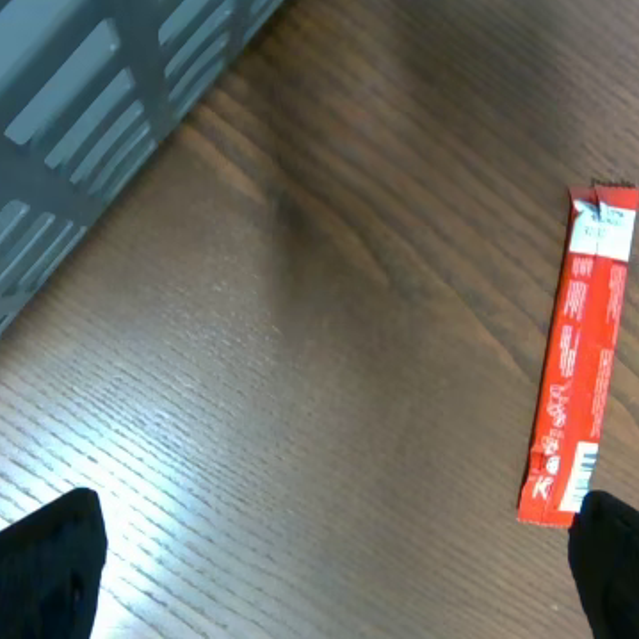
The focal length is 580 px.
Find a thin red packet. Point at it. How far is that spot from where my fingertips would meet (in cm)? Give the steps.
Where the fingertips would meet: pixel (328, 523), depth ≈ 9.5 cm
Thin red packet: pixel (604, 205), depth ≈ 26.2 cm
Forward = object depth - fingertip depth = 26.2 - 9.5 = 16.7 cm
Right of the fingertips ≈ 12.4 cm
Down from the fingertips ≈ -8.5 cm
Distance = sqrt(forward^2 + right^2 + down^2) = sqrt(16.7^2 + 12.4^2 + (-8.5)^2) = 22.5 cm
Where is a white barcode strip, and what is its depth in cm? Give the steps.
Position in the image: (588, 449)
Edges: (570, 509), (590, 442)
Apparent size = sqrt((590 - 570)^2 + (509 - 442)^2) = 70 px
True size ≈ 3.2 cm
Distance = focal length * true size / apparent size = 580 * 3.2 / 70 = 26.5 cm
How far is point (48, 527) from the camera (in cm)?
8.1
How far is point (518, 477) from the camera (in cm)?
26.4
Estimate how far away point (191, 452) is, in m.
0.244
